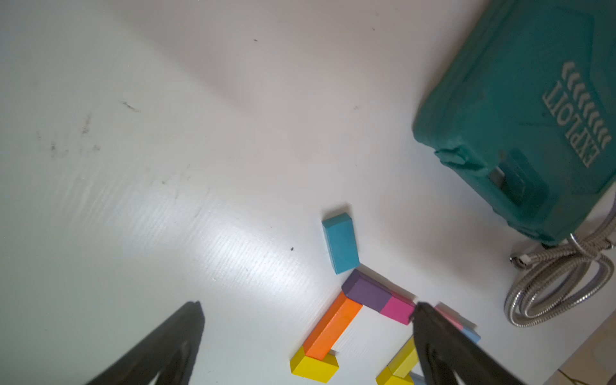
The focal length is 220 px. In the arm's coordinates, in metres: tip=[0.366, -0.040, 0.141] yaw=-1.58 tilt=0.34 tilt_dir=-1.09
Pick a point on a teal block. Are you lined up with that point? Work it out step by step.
Teal block: pixel (338, 225)
Where the gripper would land: (269, 207)
Gap right in the image ~ 0.067 m
Gap up in the image ~ -0.021 m
Image right, in the arm's axes = (cos(yaw), sin(yaw)) = (cos(-1.58), sin(-1.58)) = (-0.009, -1.000)
Image up, in the arm's axes = (-sin(yaw), cos(yaw)) = (1.000, -0.009)
Move = gap right * image right + gap up * image up = 0.067 * (-0.009, -1.000) + (-0.021) * (1.000, -0.009) = (-0.022, -0.067) m
Target = tip + move = (0.366, -0.040) + (-0.022, -0.067) = (0.344, -0.107) m
Length of the move = sqrt((-0.022)**2 + (-0.067)**2) = 0.071 m
Lined up (within 0.02 m)? 0.071 >= 0.02, so no
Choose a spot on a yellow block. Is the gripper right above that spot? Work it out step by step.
Yellow block: pixel (306, 366)
Where the gripper would land: (269, 207)
Gap right in the image ~ 0.034 m
Gap up in the image ~ -0.205 m
Image right, in the arm's axes = (cos(yaw), sin(yaw)) = (cos(-1.58), sin(-1.58)) = (-0.009, -1.000)
Image up, in the arm's axes = (-sin(yaw), cos(yaw)) = (1.000, -0.009)
Move = gap right * image right + gap up * image up = 0.034 * (-0.009, -1.000) + (-0.205) * (1.000, -0.009) = (-0.205, -0.032) m
Target = tip + move = (0.366, -0.040) + (-0.205, -0.032) = (0.161, -0.072) m
Length of the move = sqrt((-0.205)**2 + (-0.032)**2) = 0.207 m
Lined up (within 0.02 m)? 0.207 >= 0.02, so no
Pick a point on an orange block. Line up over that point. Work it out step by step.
Orange block: pixel (332, 325)
Where the gripper would land: (269, 207)
Gap right in the image ~ 0.066 m
Gap up in the image ~ -0.149 m
Image right, in the arm's axes = (cos(yaw), sin(yaw)) = (cos(-1.58), sin(-1.58)) = (-0.009, -1.000)
Image up, in the arm's axes = (-sin(yaw), cos(yaw)) = (1.000, -0.009)
Move = gap right * image right + gap up * image up = 0.066 * (-0.009, -1.000) + (-0.149) * (1.000, -0.009) = (-0.150, -0.065) m
Target = tip + move = (0.366, -0.040) + (-0.150, -0.065) = (0.216, -0.105) m
Length of the move = sqrt((-0.150)**2 + (-0.065)**2) = 0.163 m
Lined up to begin with (within 0.02 m)? 0.163 >= 0.02, so no
